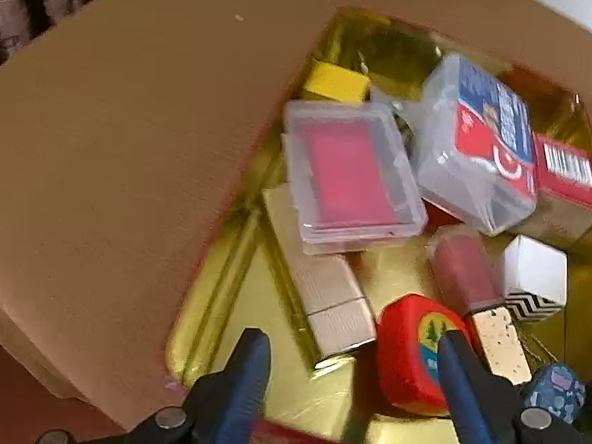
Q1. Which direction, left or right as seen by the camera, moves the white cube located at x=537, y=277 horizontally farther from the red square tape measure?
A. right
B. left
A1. A

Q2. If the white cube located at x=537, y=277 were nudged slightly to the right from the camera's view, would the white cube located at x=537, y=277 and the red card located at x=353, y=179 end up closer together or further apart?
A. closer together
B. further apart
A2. B

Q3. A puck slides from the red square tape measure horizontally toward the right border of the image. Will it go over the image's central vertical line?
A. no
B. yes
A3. A

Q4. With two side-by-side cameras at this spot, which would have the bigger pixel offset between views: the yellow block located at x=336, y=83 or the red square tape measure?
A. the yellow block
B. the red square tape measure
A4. B

